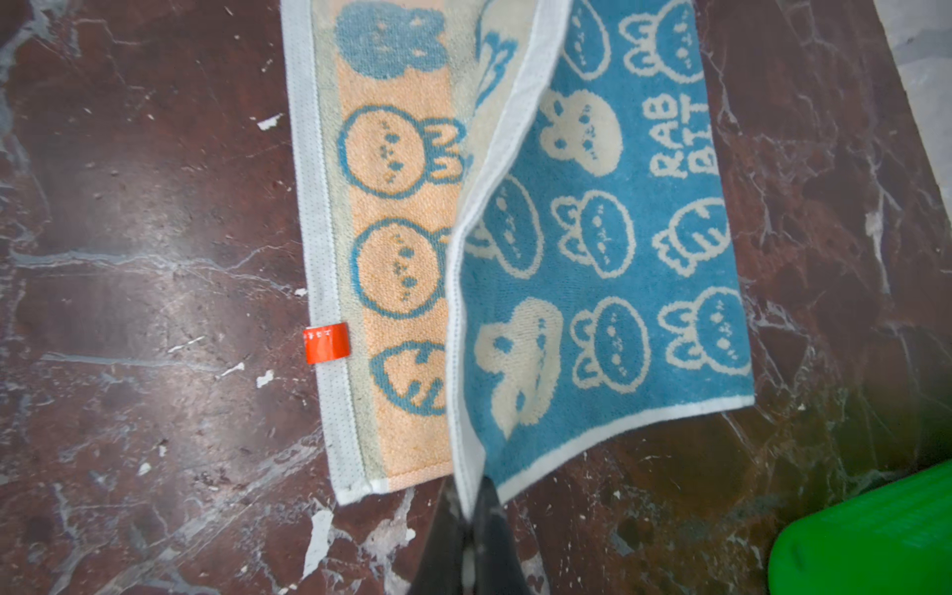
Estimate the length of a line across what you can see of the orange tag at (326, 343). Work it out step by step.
True span ≈ 1.9 cm
Endpoints: (305, 347), (348, 340)
Apparent span = √((348 - 305)² + (347 - 340)²) = 44 px
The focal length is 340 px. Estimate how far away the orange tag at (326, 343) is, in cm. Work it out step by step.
Depth = focal length · true span / apparent span = 340 · 1.9 / 44 = 14.7 cm
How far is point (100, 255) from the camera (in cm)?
14.6
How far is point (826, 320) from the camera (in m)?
0.250
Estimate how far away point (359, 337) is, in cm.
16.4
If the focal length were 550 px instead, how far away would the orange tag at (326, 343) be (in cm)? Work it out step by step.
Depth = focal length · true span / apparent span = 550 · 1.9 / 44 = 23.8 cm
